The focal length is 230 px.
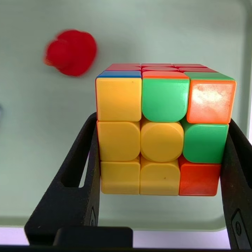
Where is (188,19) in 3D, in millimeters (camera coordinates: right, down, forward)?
(67, -114, 240)

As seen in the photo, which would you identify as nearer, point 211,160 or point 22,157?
point 211,160

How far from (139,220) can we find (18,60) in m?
0.230

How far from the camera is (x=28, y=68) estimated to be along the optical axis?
0.257 m

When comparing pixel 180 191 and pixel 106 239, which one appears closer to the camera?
pixel 106 239

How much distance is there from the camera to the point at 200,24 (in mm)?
239

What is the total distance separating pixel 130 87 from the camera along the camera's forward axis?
0.099 metres

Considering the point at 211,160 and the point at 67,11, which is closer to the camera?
the point at 211,160

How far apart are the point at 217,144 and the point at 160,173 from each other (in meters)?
0.031

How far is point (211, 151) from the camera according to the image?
0.108 metres

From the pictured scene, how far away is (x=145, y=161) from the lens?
11.4 cm

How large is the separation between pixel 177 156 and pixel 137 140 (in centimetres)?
2.1

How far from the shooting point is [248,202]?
2.89 inches

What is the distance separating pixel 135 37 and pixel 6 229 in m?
0.275

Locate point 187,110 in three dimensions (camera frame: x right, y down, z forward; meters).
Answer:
(0.028, -0.007, 0.103)

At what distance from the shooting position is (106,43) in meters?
0.248

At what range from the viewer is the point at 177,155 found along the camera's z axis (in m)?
0.109
